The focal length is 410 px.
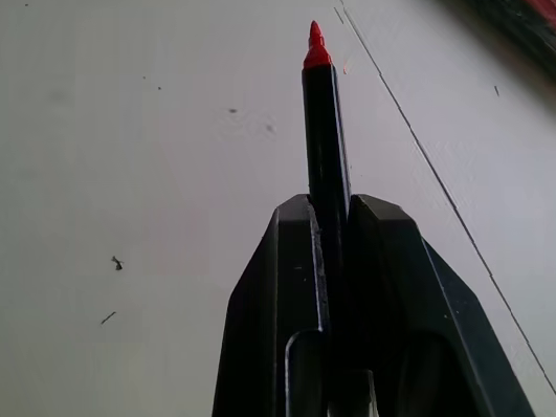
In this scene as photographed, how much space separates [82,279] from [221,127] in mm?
91

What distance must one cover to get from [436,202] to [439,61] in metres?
0.14

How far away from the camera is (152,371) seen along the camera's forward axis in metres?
0.13

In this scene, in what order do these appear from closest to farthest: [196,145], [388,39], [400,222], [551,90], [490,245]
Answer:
1. [400,222]
2. [196,145]
3. [490,245]
4. [388,39]
5. [551,90]

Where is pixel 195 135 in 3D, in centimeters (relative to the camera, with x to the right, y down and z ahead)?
(-3.7, -3.3, 18.3)

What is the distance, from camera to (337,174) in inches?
3.55

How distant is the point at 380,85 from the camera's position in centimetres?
26.2

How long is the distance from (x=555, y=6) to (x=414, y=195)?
0.26 m

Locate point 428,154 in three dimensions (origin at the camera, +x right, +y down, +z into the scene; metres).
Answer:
(0.090, -0.032, 0.246)

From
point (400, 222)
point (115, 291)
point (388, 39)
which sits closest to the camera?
point (400, 222)

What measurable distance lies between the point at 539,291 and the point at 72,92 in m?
0.25

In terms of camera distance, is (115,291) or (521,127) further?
(521,127)

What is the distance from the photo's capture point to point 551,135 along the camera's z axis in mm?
323

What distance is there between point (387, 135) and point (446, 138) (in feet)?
0.16

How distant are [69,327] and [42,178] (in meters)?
0.06

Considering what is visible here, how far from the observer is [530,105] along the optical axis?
333 mm

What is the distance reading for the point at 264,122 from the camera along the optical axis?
20.4cm

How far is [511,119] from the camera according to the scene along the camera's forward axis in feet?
1.01

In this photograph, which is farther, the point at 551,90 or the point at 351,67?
the point at 551,90

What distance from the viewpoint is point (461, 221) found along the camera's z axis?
0.23 m

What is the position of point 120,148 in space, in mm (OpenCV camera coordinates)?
(-64, -24, 165)

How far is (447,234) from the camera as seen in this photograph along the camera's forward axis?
220 mm

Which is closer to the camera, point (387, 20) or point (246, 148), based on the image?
point (246, 148)
